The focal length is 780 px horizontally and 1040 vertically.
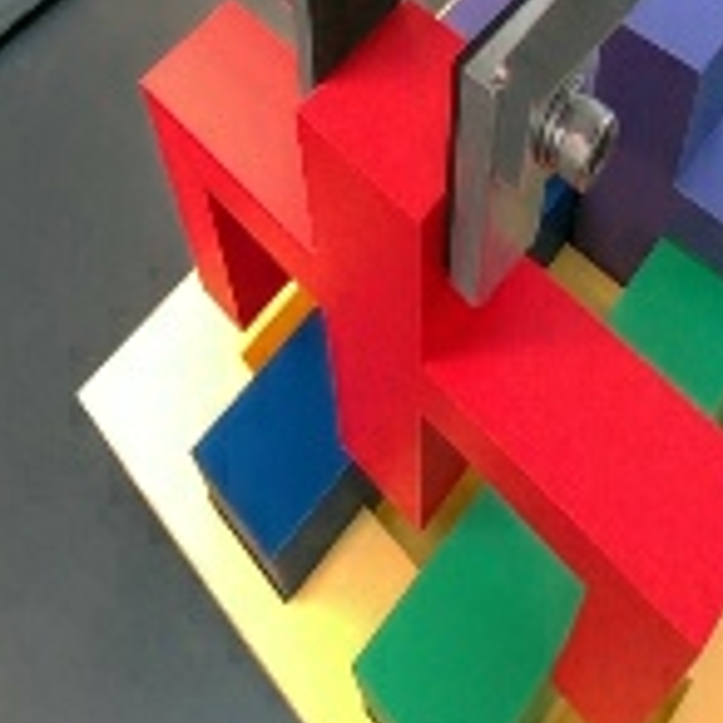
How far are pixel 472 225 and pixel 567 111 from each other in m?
0.022

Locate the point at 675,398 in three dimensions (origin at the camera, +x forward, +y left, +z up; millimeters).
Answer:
(152, -63, -6)

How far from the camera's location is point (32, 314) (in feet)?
1.173

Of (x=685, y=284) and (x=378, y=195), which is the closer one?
(x=378, y=195)

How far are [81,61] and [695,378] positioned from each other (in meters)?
0.348

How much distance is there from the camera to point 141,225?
37.1cm

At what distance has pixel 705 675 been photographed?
0.210 m

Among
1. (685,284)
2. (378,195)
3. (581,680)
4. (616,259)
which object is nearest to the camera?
(378,195)

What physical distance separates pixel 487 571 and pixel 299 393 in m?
0.068

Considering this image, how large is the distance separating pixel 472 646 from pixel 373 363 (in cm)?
6.0

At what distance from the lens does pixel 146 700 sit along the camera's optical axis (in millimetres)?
281

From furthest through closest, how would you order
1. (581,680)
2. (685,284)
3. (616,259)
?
(616,259), (685,284), (581,680)

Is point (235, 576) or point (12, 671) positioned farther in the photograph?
point (12, 671)

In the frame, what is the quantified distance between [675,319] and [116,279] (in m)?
0.247

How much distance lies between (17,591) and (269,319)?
0.132 m

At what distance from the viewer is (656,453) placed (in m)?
0.148

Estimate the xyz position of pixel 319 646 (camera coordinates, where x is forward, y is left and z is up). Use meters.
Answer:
(0.226, 0.012, -0.062)

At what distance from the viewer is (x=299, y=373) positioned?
23.3cm

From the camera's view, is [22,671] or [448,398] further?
[22,671]

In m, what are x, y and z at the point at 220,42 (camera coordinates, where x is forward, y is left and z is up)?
(0.201, 0.037, 0.063)

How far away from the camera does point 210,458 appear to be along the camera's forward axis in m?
0.224

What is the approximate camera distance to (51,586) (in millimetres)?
303

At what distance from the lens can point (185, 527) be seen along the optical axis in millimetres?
246
